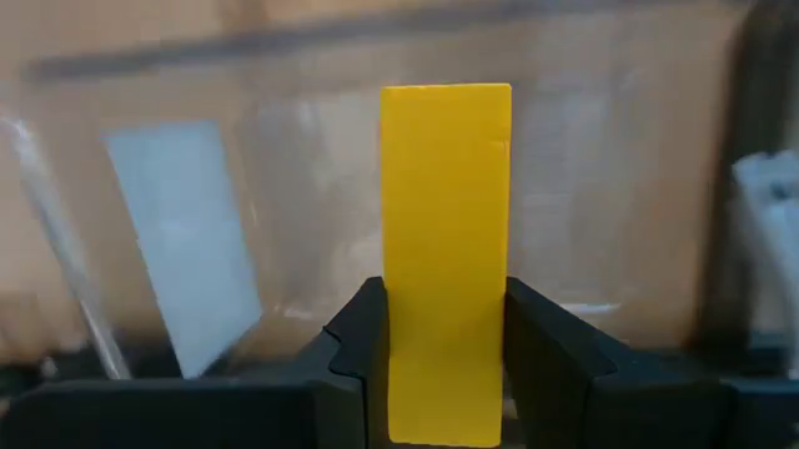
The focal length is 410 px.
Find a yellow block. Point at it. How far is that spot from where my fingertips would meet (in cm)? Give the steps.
Where the fingertips would meet: at (440, 298), depth ≈ 11.0 cm
Yellow block: at (445, 126), depth ≈ 9.0 cm
Ahead = object depth - fingertip depth = 9.0 - 11.0 = -2.0 cm
Right of the fingertips ≈ -0.1 cm
Down from the fingertips ≈ -4.2 cm
Straight-line distance = √(ahead² + right² + down²) = √((-2.0)² + (-0.1)² + (-4.2)²) = 4.7 cm
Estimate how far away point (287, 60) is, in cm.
20.9
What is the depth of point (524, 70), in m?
0.204
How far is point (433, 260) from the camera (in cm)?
9.7
